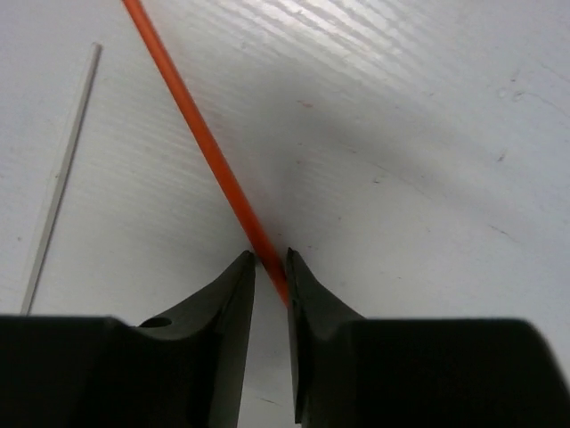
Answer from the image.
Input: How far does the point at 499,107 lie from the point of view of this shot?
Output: 12.5cm.
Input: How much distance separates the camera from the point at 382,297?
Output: 15.8cm.
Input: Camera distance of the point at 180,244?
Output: 14.7cm.
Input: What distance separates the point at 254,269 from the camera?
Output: 13.3cm.
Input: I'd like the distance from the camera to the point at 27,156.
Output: 13.2cm.
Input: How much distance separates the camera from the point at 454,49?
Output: 11.7cm.
